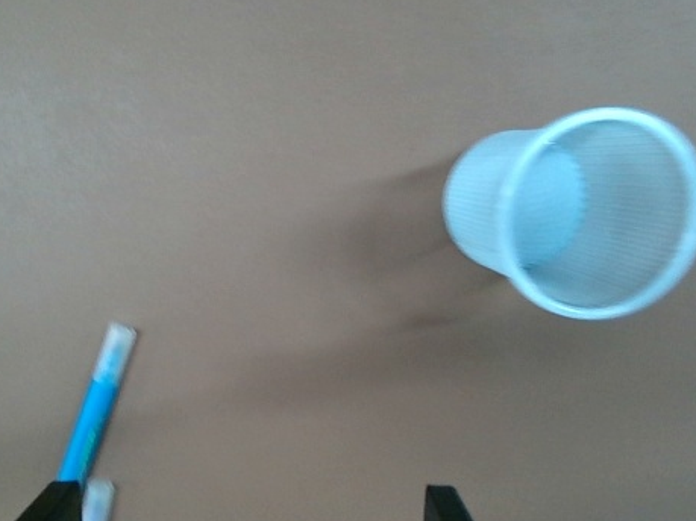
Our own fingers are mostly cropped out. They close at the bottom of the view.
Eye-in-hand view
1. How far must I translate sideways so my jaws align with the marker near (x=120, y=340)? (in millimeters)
left 93 mm
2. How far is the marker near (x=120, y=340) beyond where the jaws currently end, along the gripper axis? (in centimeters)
approx. 18.9 cm
